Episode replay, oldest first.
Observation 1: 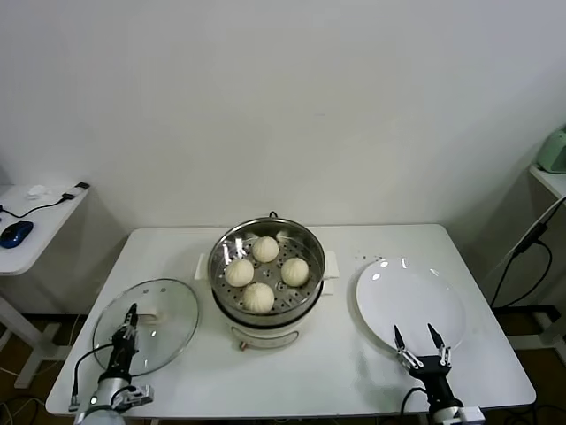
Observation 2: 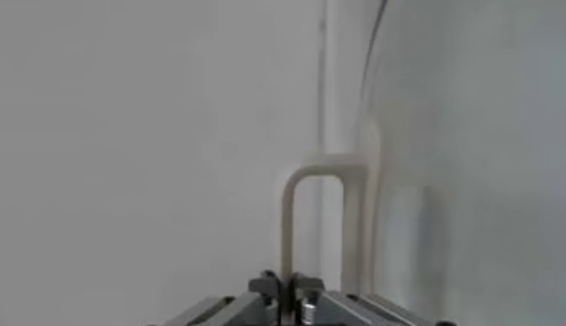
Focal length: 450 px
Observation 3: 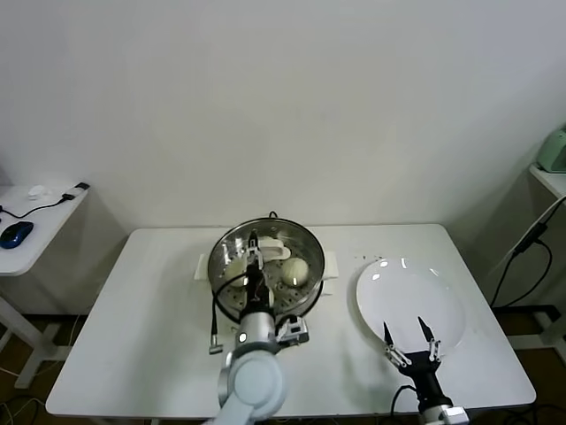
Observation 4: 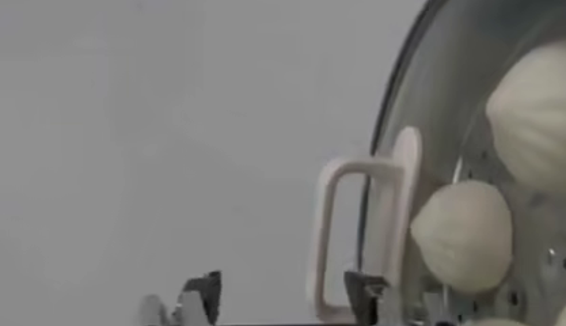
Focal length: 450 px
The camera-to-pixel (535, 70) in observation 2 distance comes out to 16 cm.
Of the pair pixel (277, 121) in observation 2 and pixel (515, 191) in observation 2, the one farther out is pixel (277, 121) in observation 2.
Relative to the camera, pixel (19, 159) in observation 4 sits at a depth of 53 cm.
